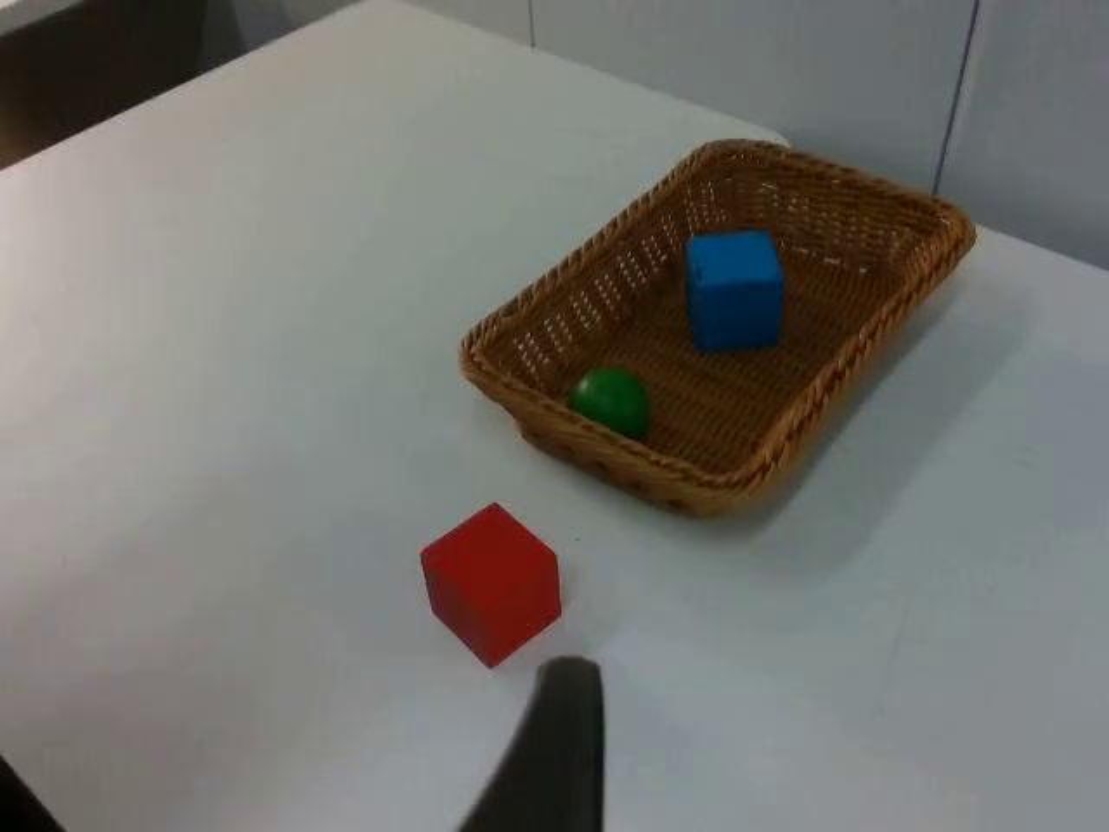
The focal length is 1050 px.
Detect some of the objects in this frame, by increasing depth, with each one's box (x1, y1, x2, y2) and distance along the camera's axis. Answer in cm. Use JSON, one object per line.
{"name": "red cube", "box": [421, 504, 561, 667], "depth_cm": 48.7}
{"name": "green ball", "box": [570, 367, 650, 439], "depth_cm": 56.5}
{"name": "blue cube", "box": [686, 232, 785, 352], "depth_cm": 60.1}
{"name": "brown wicker basket", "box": [461, 140, 976, 515], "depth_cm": 68.2}

